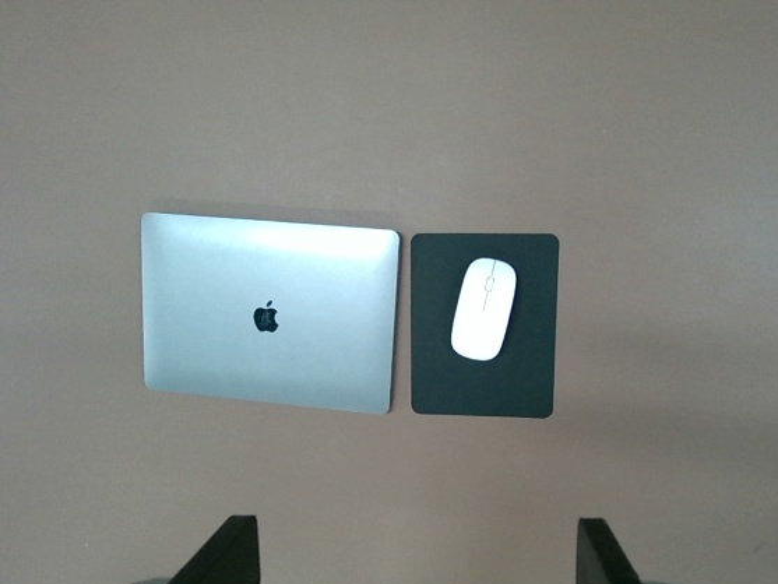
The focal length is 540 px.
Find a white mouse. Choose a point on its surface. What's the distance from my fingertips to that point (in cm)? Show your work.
Where the fingertips would meet: pixel (417, 546), depth ≈ 16.4 cm
White mouse: pixel (489, 282), depth ≈ 58.8 cm
Forward = object depth - fingertip depth = 58.8 - 16.4 = 42.4 cm
Right of the fingertips ≈ 5.2 cm
Down from the fingertips ≈ -12.6 cm
Total distance = √(forward² + right² + down²) = √(42.4² + 5.2² + (-12.6)²) = 44.5 cm
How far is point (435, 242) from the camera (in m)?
0.60
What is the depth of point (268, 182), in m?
0.61
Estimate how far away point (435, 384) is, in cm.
63.0
